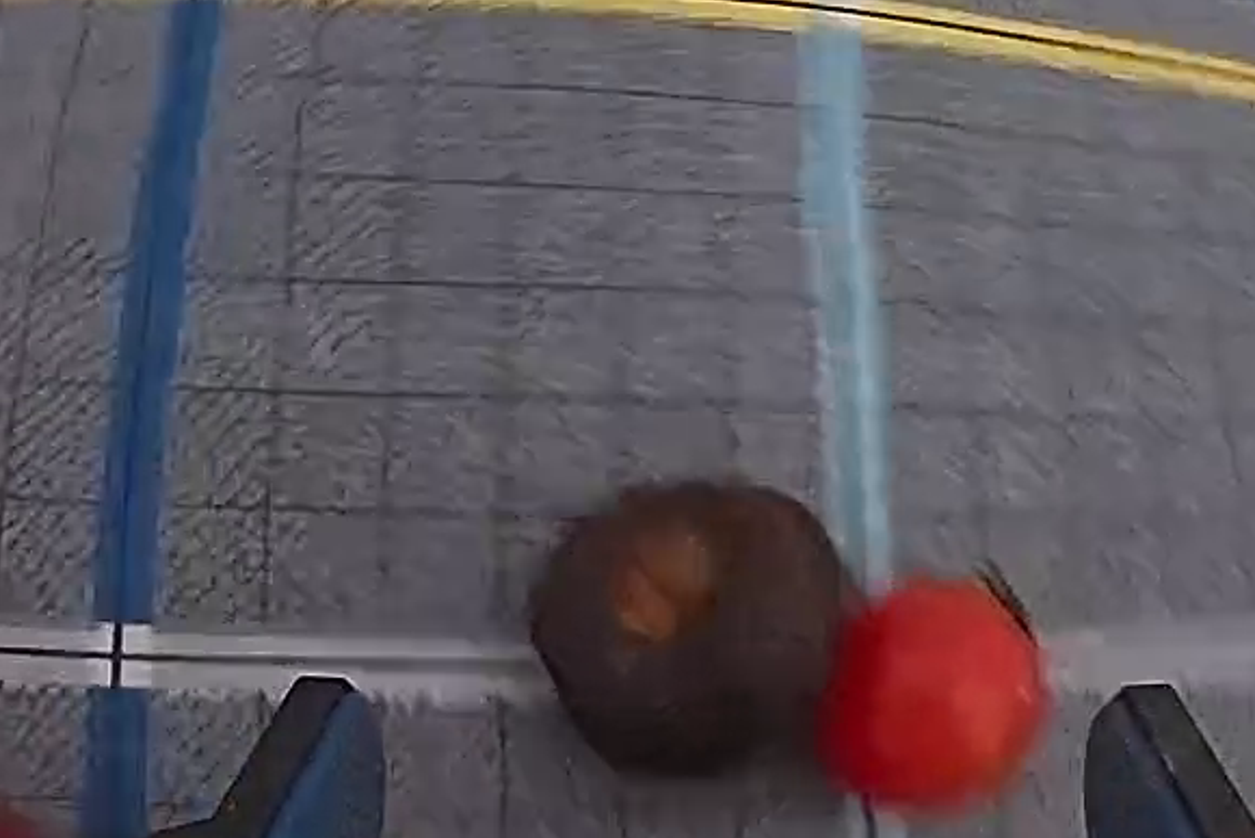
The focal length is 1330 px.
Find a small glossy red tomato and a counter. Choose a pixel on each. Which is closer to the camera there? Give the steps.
Small glossy red tomato: pixel (929, 689), depth: about 15.9 cm
Counter: pixel (505, 230), depth: about 19.6 cm
Depths: 15.9 < 19.6
Closer: small glossy red tomato
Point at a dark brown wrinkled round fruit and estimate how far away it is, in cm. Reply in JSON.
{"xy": [689, 655], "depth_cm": 15.3}
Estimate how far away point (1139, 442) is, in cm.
20.8
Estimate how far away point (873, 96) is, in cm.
21.9
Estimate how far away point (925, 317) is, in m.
0.207
